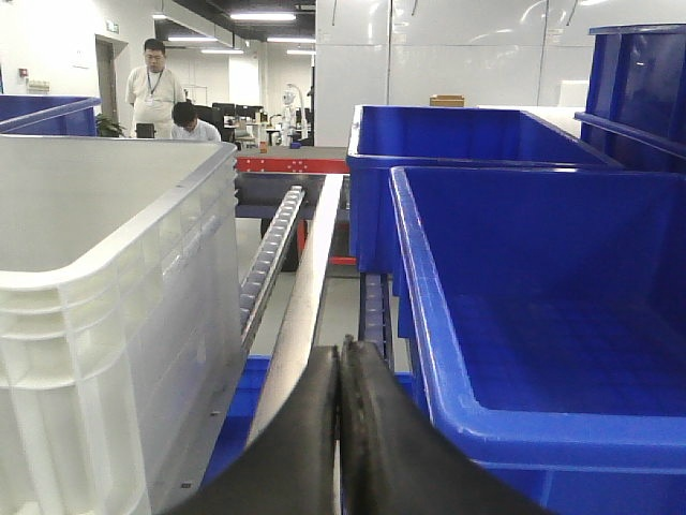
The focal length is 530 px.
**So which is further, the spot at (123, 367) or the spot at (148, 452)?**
spot at (148, 452)

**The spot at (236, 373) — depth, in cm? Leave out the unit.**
49.9

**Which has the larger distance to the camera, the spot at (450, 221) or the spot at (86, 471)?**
spot at (450, 221)

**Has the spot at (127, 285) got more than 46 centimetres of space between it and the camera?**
no

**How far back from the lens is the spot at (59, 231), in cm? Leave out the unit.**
51.3

